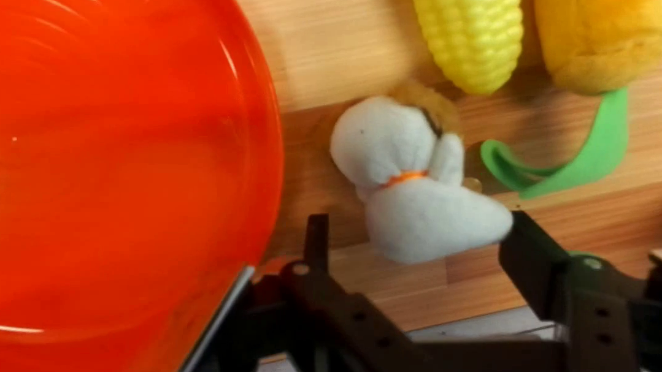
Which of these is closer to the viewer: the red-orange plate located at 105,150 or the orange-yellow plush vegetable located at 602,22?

The orange-yellow plush vegetable.

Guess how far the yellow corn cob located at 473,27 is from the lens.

5.4 in.

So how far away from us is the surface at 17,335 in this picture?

7.3 in.

